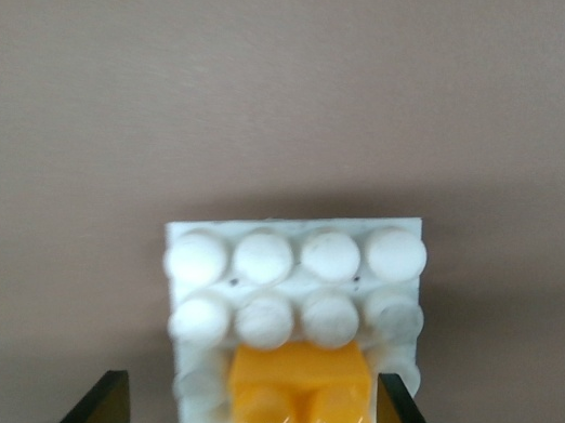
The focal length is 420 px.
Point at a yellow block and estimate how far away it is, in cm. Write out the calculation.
Pixel: (296, 391)
Edge pixels: (232, 405), (369, 399)
Span in the image = sqrt((369 - 232)^2 + (405 - 399)^2) = 137 px
Actual span: about 6.0 cm
Depth = focal length * actual span / span in the image = 420 * 6.0 / 137 = 18.4 cm
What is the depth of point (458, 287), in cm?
22.8
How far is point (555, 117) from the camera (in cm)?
21.3
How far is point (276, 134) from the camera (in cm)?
21.0
